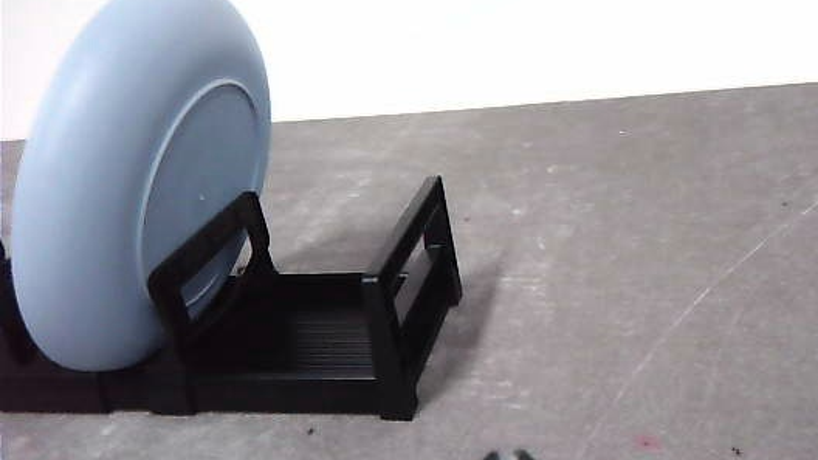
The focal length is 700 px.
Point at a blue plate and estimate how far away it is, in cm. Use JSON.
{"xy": [152, 127], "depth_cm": 28.4}
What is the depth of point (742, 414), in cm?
31.0
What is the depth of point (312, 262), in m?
0.491
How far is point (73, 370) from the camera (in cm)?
35.7
